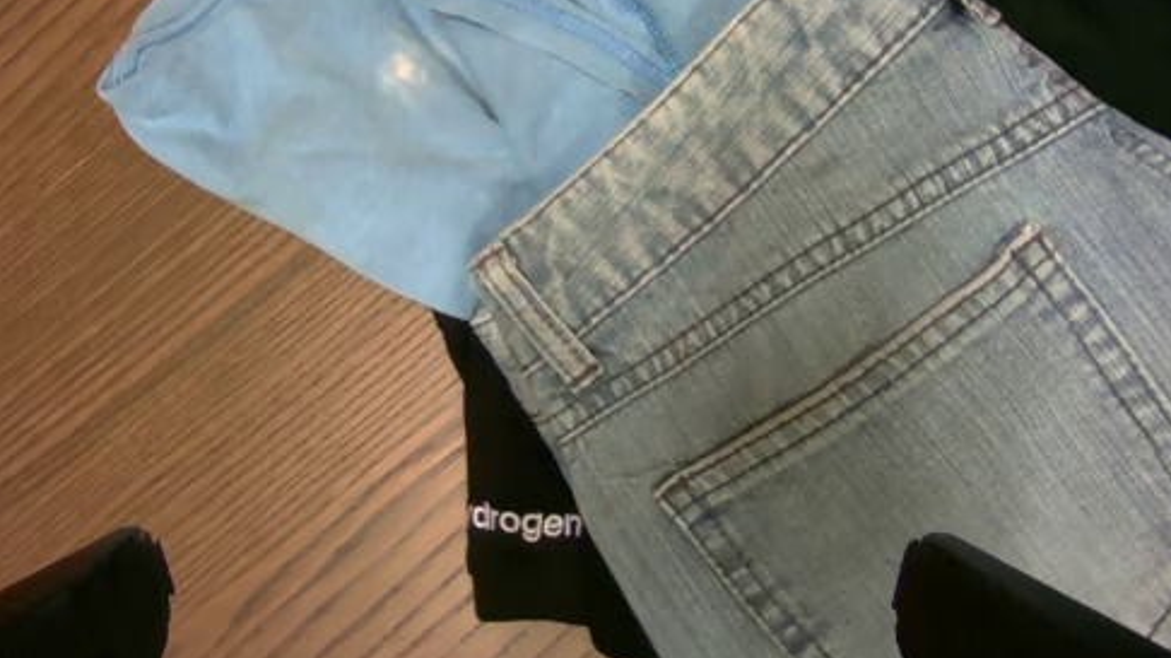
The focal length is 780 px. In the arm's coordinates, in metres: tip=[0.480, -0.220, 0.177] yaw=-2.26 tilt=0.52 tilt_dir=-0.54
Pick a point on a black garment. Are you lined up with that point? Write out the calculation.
Black garment: pixel (540, 572)
Going straight down, the gripper lands at: (572, 443)
Offset right in the picture ≈ -0.011 m
Offset up in the picture ≈ -0.045 m
Picture right, in the arm's axes = (cos(yaw), sin(yaw)) = (cos(-2.26), sin(-2.26)) = (-0.636, -0.772)
Picture up, in the arm's axes = (-sin(yaw), cos(yaw)) = (0.772, -0.636)
Move = offset right × picture right + offset up × picture up = -0.011 × (-0.636, -0.772) + (-0.045) × (0.772, -0.636) = (-0.028, 0.037) m
Target = tip + move = (0.480, -0.220) + (-0.028, 0.037) = (0.452, -0.183) m
Length of the move = √((-0.028)² + 0.037²) = 0.046 m
Lined up (within 0.02 m)? 0.046 ≥ 0.02, so no
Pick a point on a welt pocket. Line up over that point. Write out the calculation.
Welt pocket: pixel (996, 435)
Going straight down, the gripper lands at: (572, 443)
Offset right in the picture ≈ 0.120 m
Offset up in the picture ≈ 0.005 m
Picture right, in the arm's axes = (cos(yaw), sin(yaw)) = (cos(-2.26), sin(-2.26)) = (-0.636, -0.772)
Picture up, in the arm's axes = (-sin(yaw), cos(yaw)) = (0.772, -0.636)
Move = offset right × picture right + offset up × picture up = 0.120 × (-0.636, -0.772) + 0.005 × (0.772, -0.636) = (-0.072, -0.096) m
Target = tip + move = (0.480, -0.220) + (-0.072, -0.096) = (0.408, -0.316) m
Length of the move = √((-0.072)² + (-0.096)²) = 0.120 m
Lined up already (within 0.02 m)? 0.120 ≥ 0.02, so no
